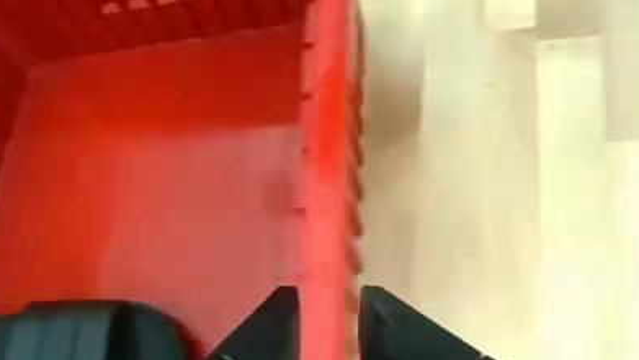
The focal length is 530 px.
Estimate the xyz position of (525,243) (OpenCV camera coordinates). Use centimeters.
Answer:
(15.1, 4.7, 40.4)

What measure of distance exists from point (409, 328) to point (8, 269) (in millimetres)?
522

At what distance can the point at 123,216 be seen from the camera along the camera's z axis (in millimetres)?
492

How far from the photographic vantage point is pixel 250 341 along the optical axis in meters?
0.076

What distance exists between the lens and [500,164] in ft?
1.438

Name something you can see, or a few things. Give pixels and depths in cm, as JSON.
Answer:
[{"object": "black slide", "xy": [54, 355], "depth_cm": 36.6}]

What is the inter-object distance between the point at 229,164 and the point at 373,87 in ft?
0.498

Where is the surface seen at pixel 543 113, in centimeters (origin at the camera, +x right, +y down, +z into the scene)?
(17.9, -5.2, 44.9)

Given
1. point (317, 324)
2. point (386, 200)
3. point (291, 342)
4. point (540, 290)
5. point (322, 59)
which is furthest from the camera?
point (386, 200)

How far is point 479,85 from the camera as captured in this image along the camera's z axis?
47.6 cm

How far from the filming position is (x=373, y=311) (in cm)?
9.3

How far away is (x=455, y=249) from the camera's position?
0.416 meters

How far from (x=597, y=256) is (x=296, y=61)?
1.019ft

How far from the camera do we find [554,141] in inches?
17.12

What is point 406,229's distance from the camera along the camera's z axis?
43.4 cm

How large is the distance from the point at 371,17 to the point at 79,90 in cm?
32.6

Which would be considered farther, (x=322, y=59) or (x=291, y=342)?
(x=322, y=59)
